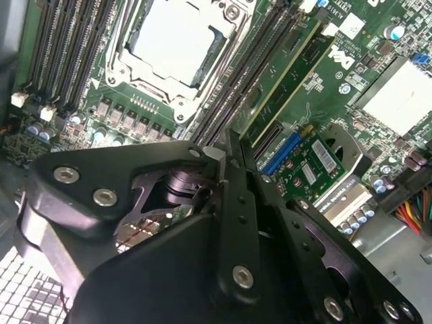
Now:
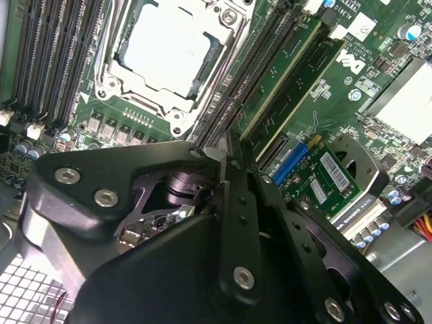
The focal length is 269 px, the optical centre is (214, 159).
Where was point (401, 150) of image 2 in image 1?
[386, 142]
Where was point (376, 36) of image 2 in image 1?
[364, 35]
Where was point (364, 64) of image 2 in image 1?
[353, 60]
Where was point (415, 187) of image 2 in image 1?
[398, 178]
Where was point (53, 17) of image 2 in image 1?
[71, 7]
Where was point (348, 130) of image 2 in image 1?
[338, 121]
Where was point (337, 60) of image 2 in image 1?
[329, 56]
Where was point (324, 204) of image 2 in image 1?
[314, 184]
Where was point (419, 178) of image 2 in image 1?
[402, 169]
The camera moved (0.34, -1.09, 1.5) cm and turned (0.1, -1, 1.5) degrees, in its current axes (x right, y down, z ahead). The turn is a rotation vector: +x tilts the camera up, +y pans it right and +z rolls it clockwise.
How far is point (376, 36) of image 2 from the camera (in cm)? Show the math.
Match in image 1: (364, 35)
Lens distortion: small
With the camera's turn undone = (364, 35) rotated by (-0.1, 1, -1.5) degrees = (367, 30)
Parallax in x = 367 - 376 = -9 px, too small to triangulate
Depth ≈ 16.0 cm
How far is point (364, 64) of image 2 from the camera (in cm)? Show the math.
Match in image 1: (353, 60)
Lens distortion: small
With the camera's turn undone = (353, 60) rotated by (-0.1, 1, -1.5) degrees = (356, 56)
Parallax in x = 356 - 364 = -8 px, too small to triangulate
Depth ≈ 16.8 cm
